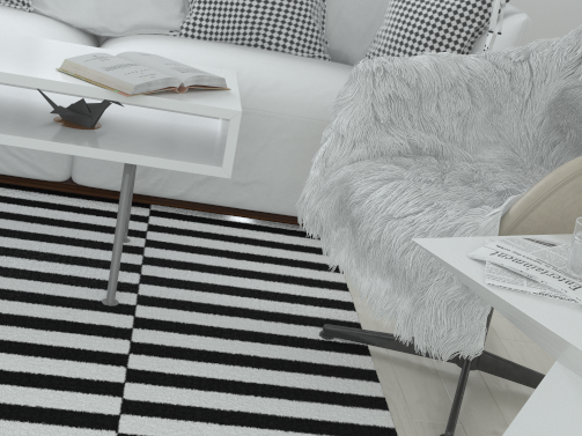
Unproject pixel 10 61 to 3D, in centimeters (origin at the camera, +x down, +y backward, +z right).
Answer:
(-35, -235, -63)

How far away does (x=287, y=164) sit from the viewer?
3.08 m

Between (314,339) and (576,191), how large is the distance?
0.83m

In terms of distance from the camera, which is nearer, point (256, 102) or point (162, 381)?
point (162, 381)

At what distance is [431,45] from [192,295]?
117cm

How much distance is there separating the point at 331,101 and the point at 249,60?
0.30 m

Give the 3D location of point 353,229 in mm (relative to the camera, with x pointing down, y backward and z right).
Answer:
(25, -2191, 134)

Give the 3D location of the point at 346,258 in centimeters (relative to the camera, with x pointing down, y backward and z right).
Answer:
(9, -222, 12)

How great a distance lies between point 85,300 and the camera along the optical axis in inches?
96.1

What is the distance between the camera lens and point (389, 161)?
2271 mm

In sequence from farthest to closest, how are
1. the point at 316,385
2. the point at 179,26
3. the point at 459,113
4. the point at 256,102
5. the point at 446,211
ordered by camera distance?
1. the point at 179,26
2. the point at 256,102
3. the point at 459,113
4. the point at 316,385
5. the point at 446,211

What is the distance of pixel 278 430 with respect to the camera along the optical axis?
6.64 ft

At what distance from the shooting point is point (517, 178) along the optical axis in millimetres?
2263

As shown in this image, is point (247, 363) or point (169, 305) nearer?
point (247, 363)

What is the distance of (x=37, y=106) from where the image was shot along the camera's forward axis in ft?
8.38

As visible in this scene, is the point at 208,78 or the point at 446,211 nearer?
the point at 446,211

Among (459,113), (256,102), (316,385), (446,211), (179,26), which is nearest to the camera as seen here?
(446,211)

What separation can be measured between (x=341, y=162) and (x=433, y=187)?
0.26 metres

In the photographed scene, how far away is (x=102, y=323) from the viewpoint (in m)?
2.34

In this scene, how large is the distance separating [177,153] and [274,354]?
0.52 meters

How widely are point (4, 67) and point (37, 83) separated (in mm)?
92

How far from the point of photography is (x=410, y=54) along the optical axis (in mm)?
3223

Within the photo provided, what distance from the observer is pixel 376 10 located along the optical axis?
11.4ft
